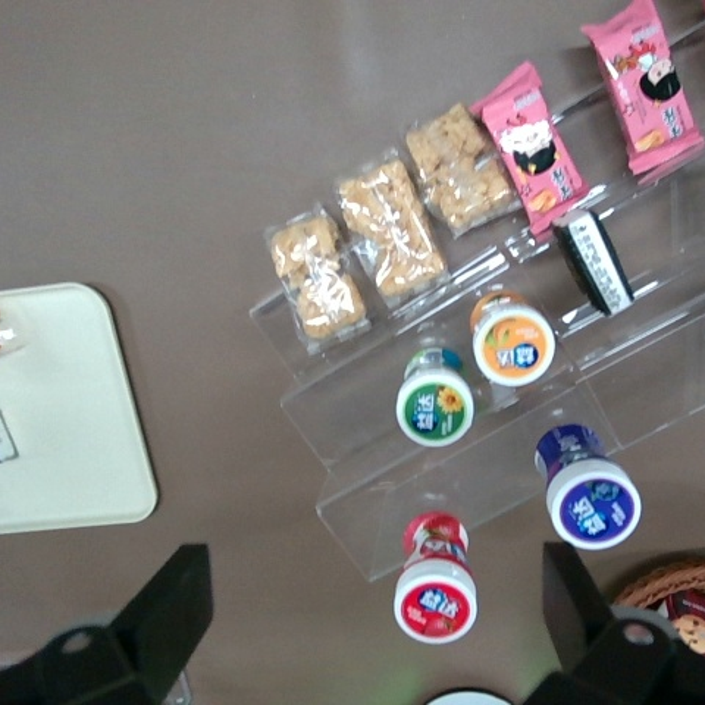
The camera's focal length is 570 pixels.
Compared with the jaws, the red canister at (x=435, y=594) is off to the right.
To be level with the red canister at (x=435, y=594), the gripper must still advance 0.200 meters.
